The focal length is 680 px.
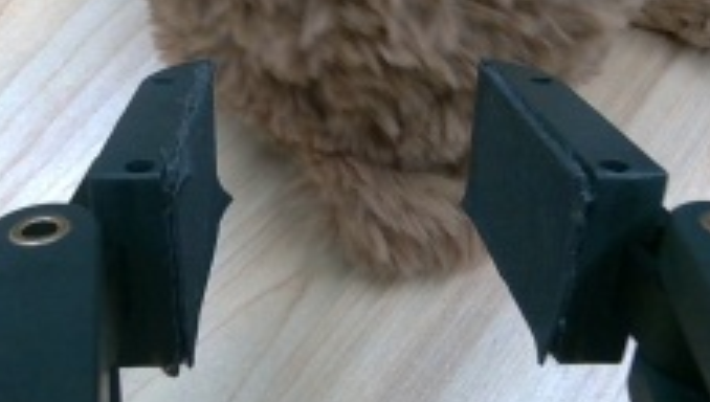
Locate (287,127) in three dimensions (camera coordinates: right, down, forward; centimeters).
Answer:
(-1.7, -1.8, 16.6)

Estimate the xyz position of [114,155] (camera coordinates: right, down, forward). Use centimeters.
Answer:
(-3.0, -0.6, 8.3)

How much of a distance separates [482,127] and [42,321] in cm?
7.7

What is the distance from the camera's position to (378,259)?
0.17 m

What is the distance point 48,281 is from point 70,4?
0.561 ft

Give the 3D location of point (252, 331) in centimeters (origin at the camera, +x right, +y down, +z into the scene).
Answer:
(-2.5, 3.1, 16.7)

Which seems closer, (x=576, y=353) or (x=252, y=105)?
(x=576, y=353)

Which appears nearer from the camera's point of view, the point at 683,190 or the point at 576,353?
the point at 576,353

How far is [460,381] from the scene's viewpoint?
167 millimetres

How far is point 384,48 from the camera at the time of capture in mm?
145

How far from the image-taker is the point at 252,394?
0.527 feet

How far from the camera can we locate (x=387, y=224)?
0.17 m

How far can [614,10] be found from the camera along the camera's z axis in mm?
154

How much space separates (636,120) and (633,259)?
13.7 cm

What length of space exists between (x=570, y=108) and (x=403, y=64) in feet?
0.18

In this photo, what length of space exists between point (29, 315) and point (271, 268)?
0.11m

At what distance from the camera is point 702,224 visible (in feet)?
0.26

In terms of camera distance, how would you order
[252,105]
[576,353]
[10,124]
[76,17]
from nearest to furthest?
[576,353], [252,105], [10,124], [76,17]

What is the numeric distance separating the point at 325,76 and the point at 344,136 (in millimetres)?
18

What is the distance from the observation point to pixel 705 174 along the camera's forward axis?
201mm

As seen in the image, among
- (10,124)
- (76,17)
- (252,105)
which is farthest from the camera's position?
(76,17)

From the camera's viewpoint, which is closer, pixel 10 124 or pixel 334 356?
pixel 334 356

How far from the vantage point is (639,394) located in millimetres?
83
